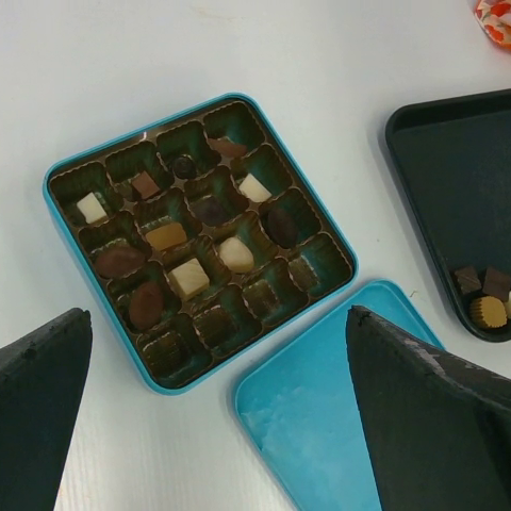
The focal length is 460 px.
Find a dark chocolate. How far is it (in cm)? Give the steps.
Pixel: (145, 306)
Edges: (146, 282), (146, 329)
Apparent size = 329 - 282 = 47 px
Real size ≈ 3.4 cm
Distance from the camera = focal length * real size / apparent size = 460 * 3.4 / 47 = 33.3 cm
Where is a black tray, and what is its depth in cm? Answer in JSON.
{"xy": [493, 151], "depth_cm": 48.9}
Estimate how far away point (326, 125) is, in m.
0.451
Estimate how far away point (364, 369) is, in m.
0.128
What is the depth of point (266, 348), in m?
0.373
